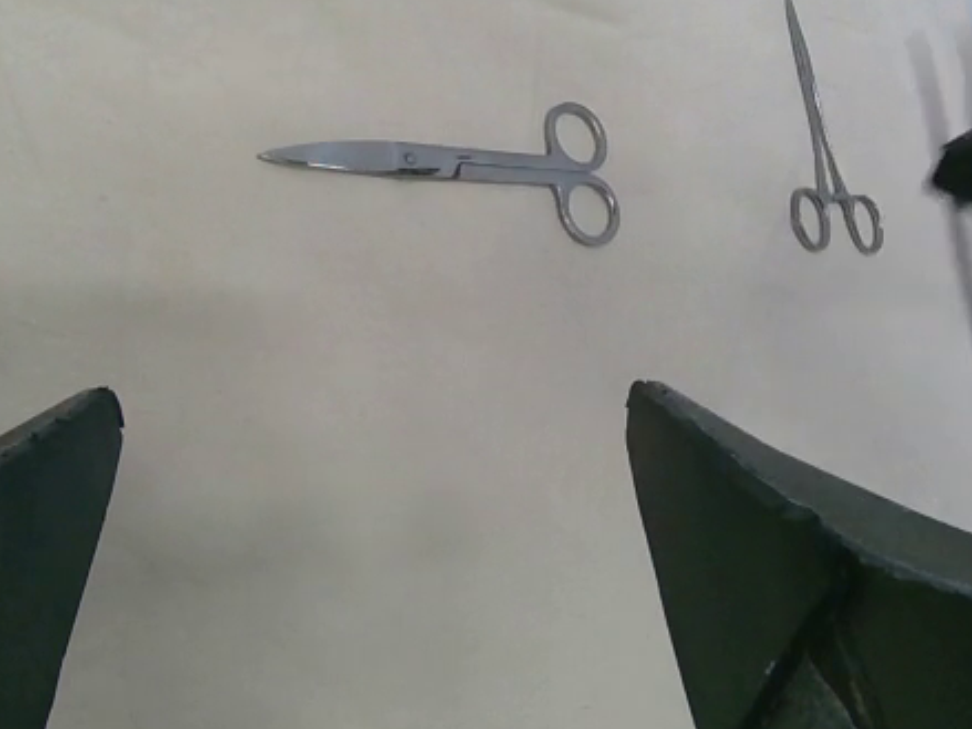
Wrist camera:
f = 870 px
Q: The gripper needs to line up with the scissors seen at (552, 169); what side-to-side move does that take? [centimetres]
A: right: 5
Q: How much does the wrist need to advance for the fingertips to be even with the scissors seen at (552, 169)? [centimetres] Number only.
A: 14
